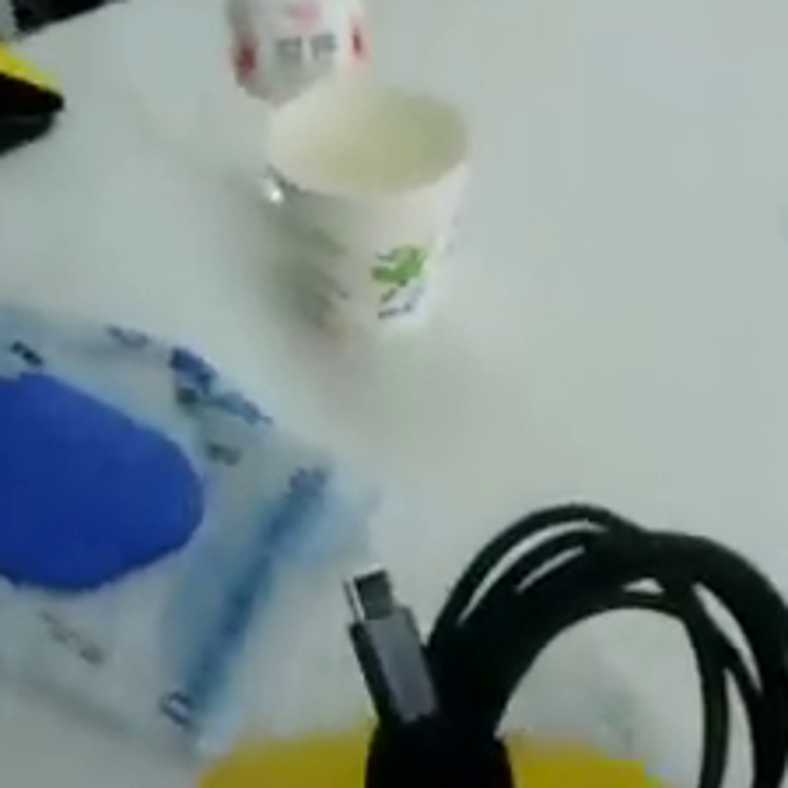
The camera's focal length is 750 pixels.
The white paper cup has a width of 6 cm.
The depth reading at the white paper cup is 25 cm.
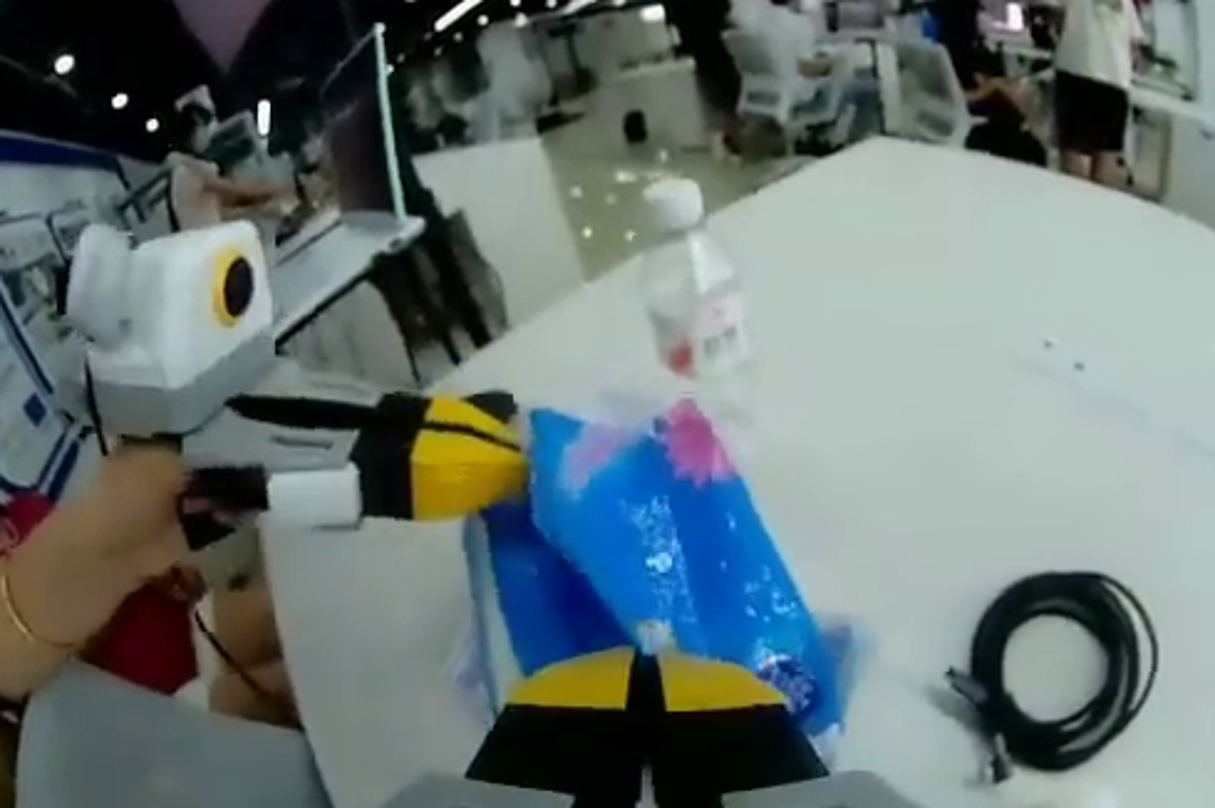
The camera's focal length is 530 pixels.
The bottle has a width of 6 cm.
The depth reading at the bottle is 29 cm.
